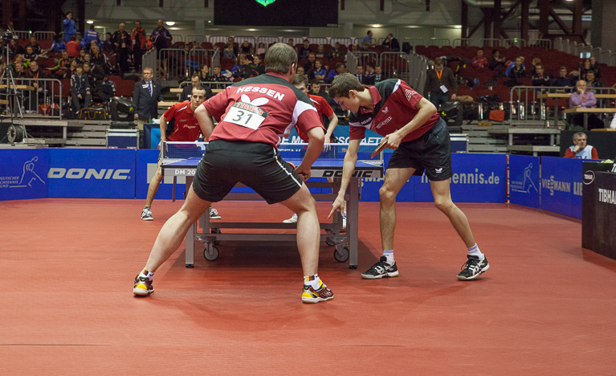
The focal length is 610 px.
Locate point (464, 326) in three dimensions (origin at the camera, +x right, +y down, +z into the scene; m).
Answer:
(0.93, 0.82, 3.65)

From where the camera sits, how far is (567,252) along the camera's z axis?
642 centimetres

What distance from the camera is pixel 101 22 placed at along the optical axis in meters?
27.8

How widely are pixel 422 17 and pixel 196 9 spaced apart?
10228 mm

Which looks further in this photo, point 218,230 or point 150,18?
point 150,18

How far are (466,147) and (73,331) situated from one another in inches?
423

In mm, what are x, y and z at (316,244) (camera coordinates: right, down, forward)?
(54, 378, 4090)

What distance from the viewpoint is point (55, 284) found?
4.57 meters

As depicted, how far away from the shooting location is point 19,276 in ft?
15.8

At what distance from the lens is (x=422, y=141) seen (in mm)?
4918

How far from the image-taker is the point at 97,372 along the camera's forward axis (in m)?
2.81

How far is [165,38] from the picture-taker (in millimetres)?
19166

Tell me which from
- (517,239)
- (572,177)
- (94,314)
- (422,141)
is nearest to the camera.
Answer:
(94,314)

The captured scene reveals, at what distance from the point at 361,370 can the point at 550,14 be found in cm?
2609

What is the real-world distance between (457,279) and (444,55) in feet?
59.5

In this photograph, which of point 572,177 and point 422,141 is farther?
point 572,177

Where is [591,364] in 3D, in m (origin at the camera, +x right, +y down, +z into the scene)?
(1.40, 0.87, 3.03)

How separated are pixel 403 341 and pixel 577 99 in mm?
12459

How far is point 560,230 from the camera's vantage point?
8.09 meters

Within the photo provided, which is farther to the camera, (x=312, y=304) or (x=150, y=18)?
(x=150, y=18)

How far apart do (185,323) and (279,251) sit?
2.67 m

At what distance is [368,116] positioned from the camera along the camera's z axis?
4835 millimetres

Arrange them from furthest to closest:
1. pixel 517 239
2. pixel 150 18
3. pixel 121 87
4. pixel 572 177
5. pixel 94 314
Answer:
1. pixel 150 18
2. pixel 121 87
3. pixel 572 177
4. pixel 517 239
5. pixel 94 314
